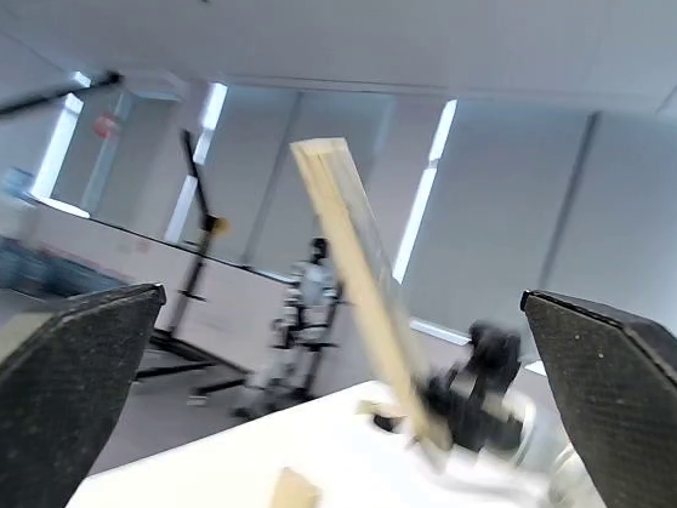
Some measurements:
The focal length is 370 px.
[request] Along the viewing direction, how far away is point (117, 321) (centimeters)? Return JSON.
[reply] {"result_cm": 7.7}
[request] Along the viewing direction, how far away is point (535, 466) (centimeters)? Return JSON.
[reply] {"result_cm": 29.9}
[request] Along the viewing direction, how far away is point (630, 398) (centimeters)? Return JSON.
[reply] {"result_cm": 5.9}
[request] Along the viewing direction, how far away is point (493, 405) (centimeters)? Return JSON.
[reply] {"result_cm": 26.1}
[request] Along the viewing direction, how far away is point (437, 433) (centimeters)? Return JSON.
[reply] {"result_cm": 25.0}
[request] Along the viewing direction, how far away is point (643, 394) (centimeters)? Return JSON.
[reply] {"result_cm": 5.6}
